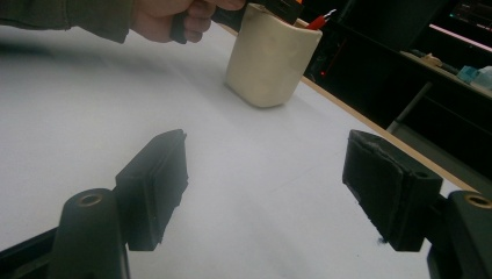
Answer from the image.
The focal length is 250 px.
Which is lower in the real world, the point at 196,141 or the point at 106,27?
point at 196,141

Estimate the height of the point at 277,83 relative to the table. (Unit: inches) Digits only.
1.6

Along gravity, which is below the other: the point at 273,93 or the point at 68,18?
point at 273,93

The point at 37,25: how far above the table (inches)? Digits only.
1.4

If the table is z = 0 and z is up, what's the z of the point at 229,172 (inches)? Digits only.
0.0

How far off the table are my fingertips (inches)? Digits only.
3.3

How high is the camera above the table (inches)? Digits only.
5.8

